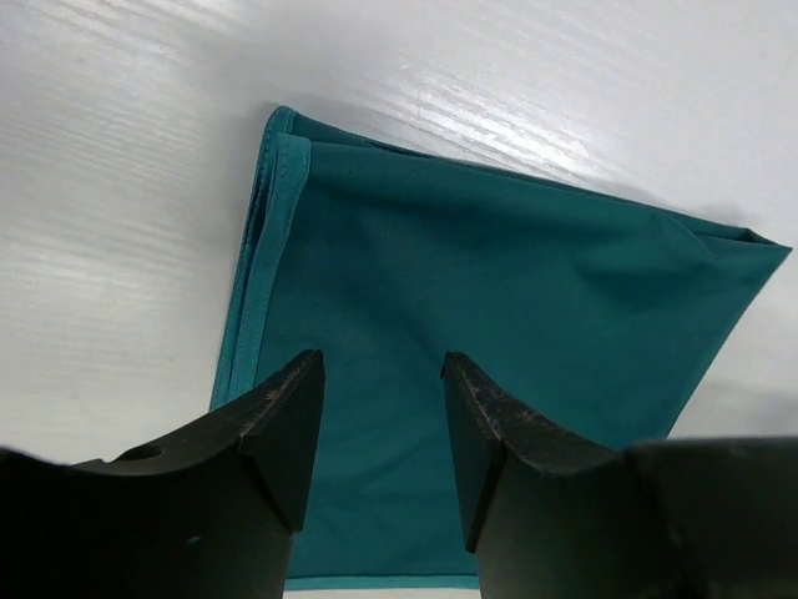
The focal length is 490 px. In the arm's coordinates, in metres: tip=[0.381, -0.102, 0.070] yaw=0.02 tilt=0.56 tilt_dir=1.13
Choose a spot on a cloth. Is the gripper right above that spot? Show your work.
Cloth: pixel (389, 256)
Where the gripper would land: (350, 294)
Error right in the picture ≈ 0.017 m
Error up in the picture ≈ 0.016 m
Picture right, in the arm's axes = (cos(yaw), sin(yaw)) = (cos(0.02), sin(0.02)) = (1.000, 0.020)
Picture up, in the arm's axes = (-sin(yaw), cos(yaw)) = (-0.020, 1.000)
Move = error right · picture right + error up · picture up = 0.017 · (1.000, 0.020) + 0.016 · (-0.020, 1.000) = (0.017, 0.016) m
Target = tip + move = (0.381, -0.102) + (0.017, 0.016) = (0.398, -0.086) m
Length of the move = √(0.017² + 0.016²) = 0.023 m
Lined up (within 0.02 m)? 0.023 ≥ 0.02, so no
